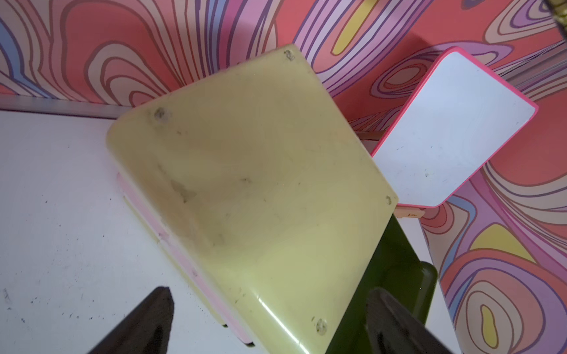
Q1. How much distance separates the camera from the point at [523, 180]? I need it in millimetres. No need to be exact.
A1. Approximately 519 millimetres

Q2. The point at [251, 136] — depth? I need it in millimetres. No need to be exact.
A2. Approximately 166 millimetres

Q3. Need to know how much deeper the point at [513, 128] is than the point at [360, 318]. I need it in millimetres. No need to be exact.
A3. Approximately 170 millimetres

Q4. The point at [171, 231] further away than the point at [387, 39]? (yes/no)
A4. No

